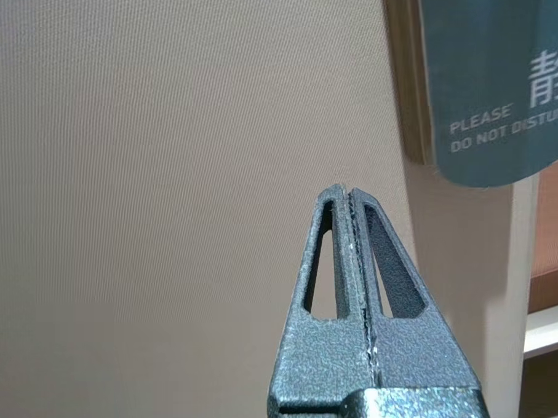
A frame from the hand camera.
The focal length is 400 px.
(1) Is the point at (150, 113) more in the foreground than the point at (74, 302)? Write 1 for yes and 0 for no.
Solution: 1
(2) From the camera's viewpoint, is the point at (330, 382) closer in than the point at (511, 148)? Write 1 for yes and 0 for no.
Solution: 1
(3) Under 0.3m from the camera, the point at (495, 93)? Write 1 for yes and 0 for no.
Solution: 1
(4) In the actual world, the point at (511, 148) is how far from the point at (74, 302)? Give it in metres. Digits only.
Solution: 0.296
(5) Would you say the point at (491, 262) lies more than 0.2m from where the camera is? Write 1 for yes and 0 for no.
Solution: 1
